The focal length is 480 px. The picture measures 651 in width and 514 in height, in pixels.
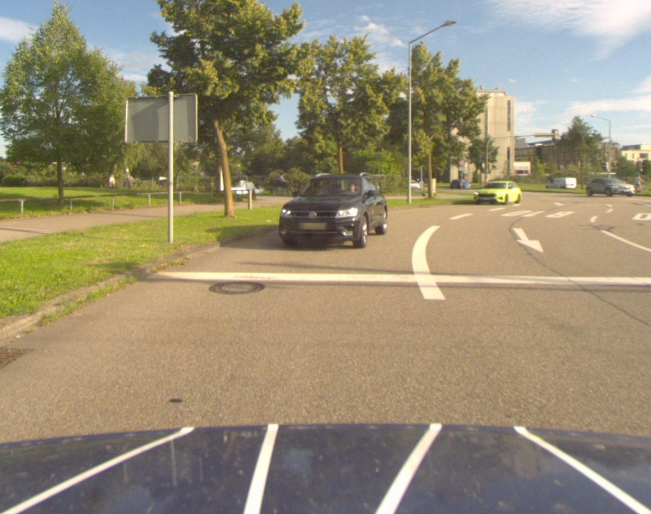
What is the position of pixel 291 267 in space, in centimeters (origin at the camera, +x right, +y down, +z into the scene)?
(-69, 17, 898)

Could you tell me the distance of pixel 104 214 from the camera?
18305 millimetres

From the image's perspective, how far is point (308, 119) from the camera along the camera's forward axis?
23792 millimetres

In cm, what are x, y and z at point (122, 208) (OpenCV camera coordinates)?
(-897, -209, 2016)

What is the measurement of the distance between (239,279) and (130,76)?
137 ft

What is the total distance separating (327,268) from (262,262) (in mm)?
1413

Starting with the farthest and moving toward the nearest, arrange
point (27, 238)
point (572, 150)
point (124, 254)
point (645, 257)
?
point (572, 150), point (27, 238), point (645, 257), point (124, 254)

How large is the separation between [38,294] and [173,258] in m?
3.13

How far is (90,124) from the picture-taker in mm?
17552

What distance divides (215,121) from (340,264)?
918 cm

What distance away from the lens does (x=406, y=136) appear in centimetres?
3046

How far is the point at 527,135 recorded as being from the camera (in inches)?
1715

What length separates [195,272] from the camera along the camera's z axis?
27.9ft

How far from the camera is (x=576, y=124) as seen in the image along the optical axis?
71.0 metres

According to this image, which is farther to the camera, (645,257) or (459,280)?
(645,257)

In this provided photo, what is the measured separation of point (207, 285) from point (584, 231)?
11.7 metres

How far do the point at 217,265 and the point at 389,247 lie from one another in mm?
4220

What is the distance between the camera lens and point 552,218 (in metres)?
19.0

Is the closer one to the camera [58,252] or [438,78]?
[58,252]

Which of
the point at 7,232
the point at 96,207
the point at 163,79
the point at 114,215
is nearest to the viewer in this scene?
the point at 7,232

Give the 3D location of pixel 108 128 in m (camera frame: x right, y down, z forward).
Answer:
(-9.17, -5.30, 18.69)

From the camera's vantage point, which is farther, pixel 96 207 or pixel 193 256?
pixel 96 207

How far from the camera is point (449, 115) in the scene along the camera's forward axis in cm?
3213
